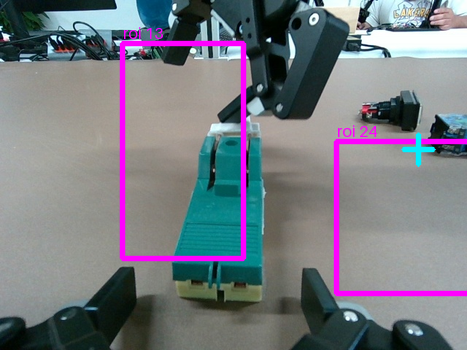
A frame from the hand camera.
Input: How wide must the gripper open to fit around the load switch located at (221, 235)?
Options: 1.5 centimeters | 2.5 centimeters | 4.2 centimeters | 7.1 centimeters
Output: 4.2 centimeters
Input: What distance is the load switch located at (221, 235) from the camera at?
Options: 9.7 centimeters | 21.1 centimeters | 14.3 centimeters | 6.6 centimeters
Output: 14.3 centimeters
